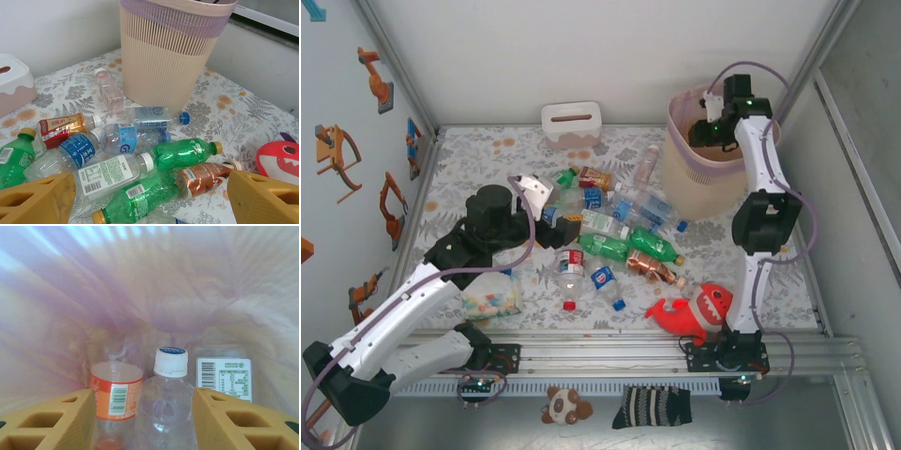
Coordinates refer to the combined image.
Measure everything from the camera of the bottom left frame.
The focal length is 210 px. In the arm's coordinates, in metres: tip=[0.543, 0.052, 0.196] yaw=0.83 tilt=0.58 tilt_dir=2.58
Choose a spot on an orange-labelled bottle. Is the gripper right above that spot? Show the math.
Orange-labelled bottle: pixel (115, 400)
Going straight down, the gripper lands at: (156, 372)
Gap right in the image ≈ -0.042 m
Gap up in the image ≈ -0.027 m
Image right, in the arm's axes = (cos(yaw), sin(yaw)) = (cos(0.83), sin(0.83)) = (0.675, 0.738)
Image up, in the arm's axes = (-sin(yaw), cos(yaw)) = (-0.738, 0.675)
Move = gap right * image right + gap up * image up = -0.042 * (0.675, 0.738) + (-0.027) * (-0.738, 0.675) = (-0.008, -0.049) m
Goal = tip + move = (0.543, 0.052) + (-0.008, -0.049) = (0.535, 0.003) m
Distance to move = sqrt((-0.008)^2 + (-0.049)^2) = 0.050 m
Lined up (within 0.02 m)? 0.050 >= 0.02, so no
